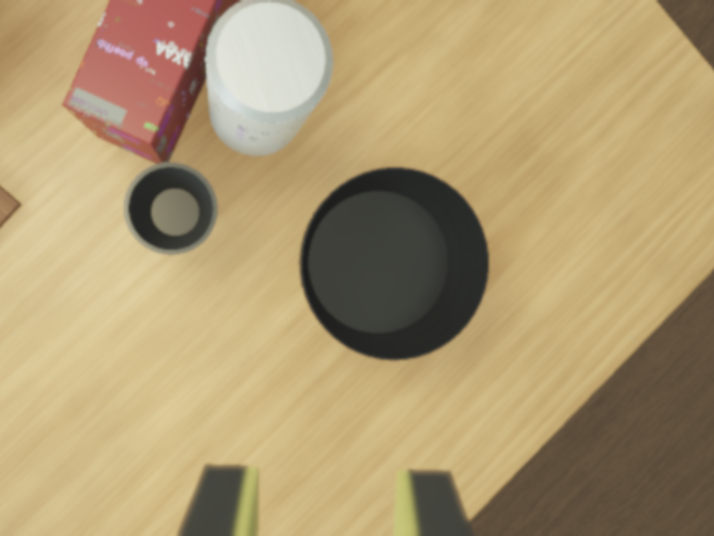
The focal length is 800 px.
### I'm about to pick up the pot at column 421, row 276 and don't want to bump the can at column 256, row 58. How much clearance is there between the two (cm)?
about 3.5 centimetres

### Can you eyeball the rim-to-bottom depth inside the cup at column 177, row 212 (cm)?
about 4.4 centimetres

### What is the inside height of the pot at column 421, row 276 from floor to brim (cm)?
about 4.7 centimetres

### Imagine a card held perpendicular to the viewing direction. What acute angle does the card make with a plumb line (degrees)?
about 80°

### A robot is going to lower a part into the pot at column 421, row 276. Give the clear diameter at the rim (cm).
about 10.2 centimetres

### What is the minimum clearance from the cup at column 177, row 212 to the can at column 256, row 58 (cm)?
about 2.4 centimetres

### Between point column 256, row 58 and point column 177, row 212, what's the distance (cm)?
about 14.8 centimetres

